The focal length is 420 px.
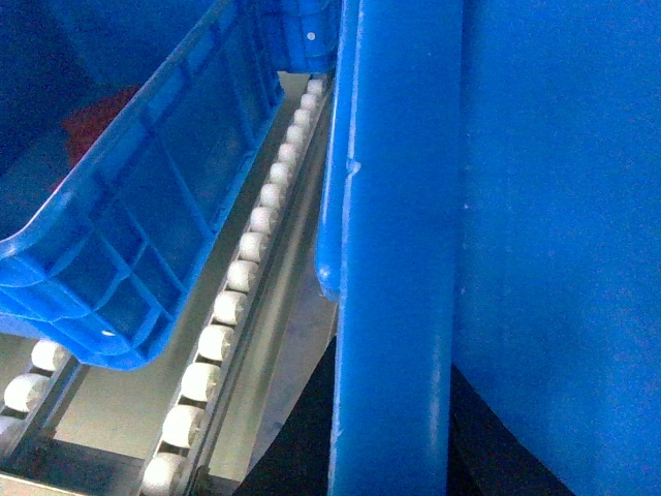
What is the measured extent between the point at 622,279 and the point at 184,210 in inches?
12.82

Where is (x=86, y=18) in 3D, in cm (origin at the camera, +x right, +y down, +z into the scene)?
(-33.7, -32.1, 55.5)

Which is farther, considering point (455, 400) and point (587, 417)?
point (587, 417)

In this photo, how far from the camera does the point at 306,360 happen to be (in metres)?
0.297

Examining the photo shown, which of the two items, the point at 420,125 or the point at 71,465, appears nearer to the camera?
the point at 420,125

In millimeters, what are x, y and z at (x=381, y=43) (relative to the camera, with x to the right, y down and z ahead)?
(7, -36, 70)

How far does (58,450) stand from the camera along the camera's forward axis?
0.350m

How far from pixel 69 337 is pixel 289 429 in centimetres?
30.0

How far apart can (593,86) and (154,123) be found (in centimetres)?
29.4

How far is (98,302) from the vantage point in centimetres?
27.7

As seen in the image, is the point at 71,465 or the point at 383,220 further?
the point at 71,465

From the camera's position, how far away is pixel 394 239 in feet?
0.210

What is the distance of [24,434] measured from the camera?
331mm

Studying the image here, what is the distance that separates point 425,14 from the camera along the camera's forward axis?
7.1 centimetres

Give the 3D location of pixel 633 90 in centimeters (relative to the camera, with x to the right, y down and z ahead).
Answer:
(16.1, -9.2, 22.8)

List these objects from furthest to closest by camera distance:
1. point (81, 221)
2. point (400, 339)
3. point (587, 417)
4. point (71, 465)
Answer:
point (71, 465), point (81, 221), point (587, 417), point (400, 339)

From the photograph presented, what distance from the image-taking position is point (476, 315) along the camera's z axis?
19.6 centimetres

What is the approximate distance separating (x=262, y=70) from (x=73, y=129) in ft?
0.889

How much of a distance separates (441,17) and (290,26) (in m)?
0.523

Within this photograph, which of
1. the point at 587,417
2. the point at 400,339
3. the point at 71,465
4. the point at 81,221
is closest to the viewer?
the point at 400,339

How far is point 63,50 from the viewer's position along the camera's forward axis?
58.5 centimetres

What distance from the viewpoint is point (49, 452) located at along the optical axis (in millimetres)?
347
